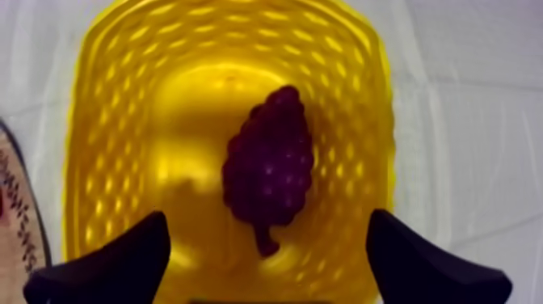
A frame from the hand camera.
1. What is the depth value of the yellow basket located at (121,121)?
The depth is 19.6 centimeters.
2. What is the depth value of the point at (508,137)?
The depth is 29.4 centimeters.
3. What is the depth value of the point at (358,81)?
The depth is 20.3 centimeters.
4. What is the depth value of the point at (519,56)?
The depth is 31.2 centimeters.
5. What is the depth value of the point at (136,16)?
The depth is 16.9 centimeters.
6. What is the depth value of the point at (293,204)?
The depth is 20.6 centimeters.
